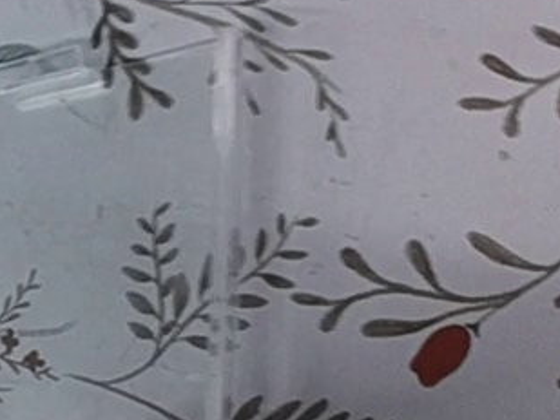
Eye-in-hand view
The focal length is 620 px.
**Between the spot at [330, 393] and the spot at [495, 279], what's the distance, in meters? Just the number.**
0.032

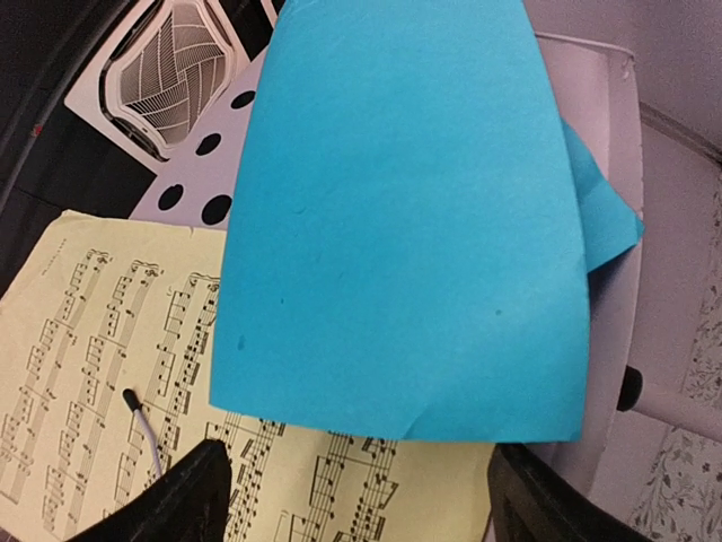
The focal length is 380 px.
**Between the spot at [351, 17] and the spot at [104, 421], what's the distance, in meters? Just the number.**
0.216

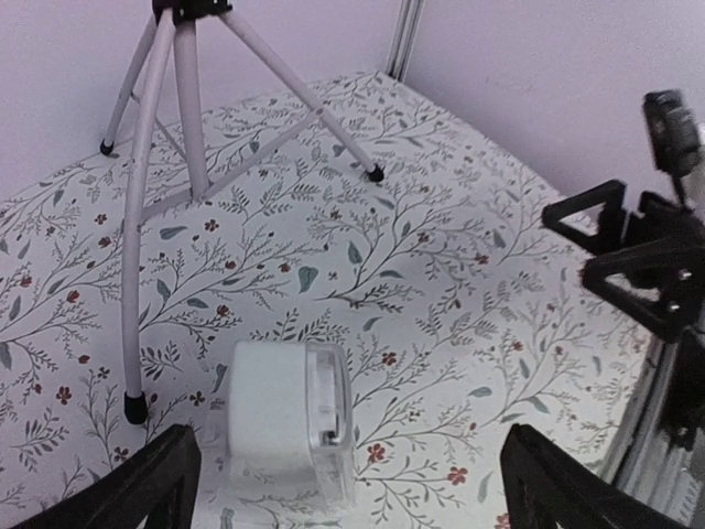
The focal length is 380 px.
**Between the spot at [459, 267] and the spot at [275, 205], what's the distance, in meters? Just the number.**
0.224

